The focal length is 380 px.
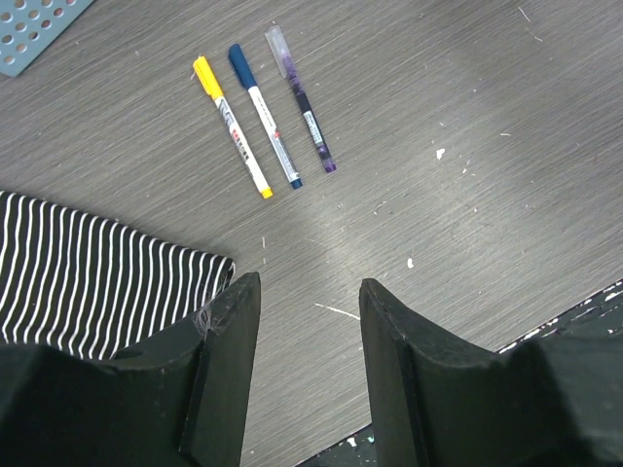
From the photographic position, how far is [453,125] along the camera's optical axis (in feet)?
1.167

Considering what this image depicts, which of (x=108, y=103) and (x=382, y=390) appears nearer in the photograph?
(x=382, y=390)

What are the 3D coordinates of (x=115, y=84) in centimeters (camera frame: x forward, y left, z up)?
(34.9, 18.2, 14.0)

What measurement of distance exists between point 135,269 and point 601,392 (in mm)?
360

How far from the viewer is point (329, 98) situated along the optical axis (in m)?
0.353

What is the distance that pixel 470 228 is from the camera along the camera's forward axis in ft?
1.175

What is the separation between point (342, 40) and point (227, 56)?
10.7 cm

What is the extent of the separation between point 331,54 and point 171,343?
336 mm

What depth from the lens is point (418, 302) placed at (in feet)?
1.177

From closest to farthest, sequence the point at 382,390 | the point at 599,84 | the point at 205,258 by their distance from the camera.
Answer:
1. the point at 382,390
2. the point at 205,258
3. the point at 599,84

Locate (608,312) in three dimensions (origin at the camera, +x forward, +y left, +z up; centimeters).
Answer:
(36.1, -28.5, -7.4)

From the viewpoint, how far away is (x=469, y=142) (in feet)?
1.169

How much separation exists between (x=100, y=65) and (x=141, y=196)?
12.6 cm

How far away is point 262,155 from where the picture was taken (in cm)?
35.3

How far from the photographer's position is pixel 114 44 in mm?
349

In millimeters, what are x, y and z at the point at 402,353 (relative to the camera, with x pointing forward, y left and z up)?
(75, -18, -23)

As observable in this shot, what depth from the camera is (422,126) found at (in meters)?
0.355

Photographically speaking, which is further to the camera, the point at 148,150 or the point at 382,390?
the point at 148,150

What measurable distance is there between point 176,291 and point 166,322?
3.1 centimetres

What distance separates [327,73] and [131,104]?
0.183 meters

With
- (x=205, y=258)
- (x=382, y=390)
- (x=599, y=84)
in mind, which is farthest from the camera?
(x=599, y=84)

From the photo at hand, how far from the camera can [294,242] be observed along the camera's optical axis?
35.6 cm

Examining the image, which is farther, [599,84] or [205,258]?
[599,84]
